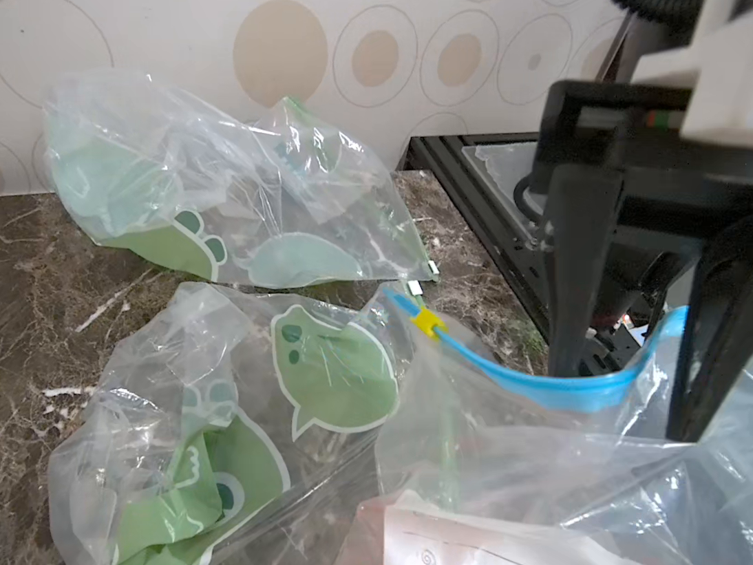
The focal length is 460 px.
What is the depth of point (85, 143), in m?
0.341
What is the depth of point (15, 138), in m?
0.484
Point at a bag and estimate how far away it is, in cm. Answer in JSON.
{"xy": [269, 206], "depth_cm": 39.7}
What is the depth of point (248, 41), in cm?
48.7
